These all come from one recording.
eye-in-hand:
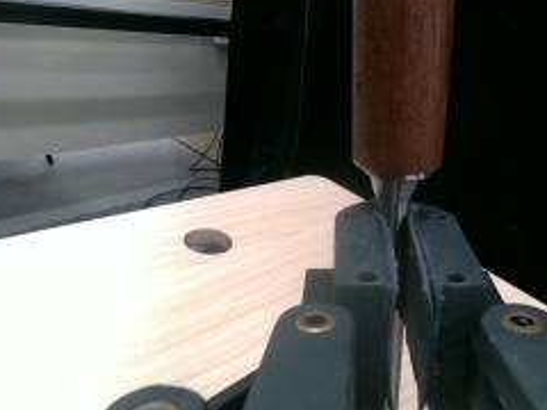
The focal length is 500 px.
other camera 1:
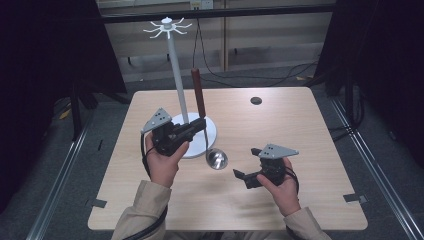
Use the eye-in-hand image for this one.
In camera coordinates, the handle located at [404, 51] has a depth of 86 millimetres.
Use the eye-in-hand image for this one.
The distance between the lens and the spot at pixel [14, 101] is 1416 millimetres.
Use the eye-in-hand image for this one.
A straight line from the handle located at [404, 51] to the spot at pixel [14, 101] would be 1521 millimetres long.
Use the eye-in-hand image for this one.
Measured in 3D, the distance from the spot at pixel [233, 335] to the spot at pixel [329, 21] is 1191 millimetres.
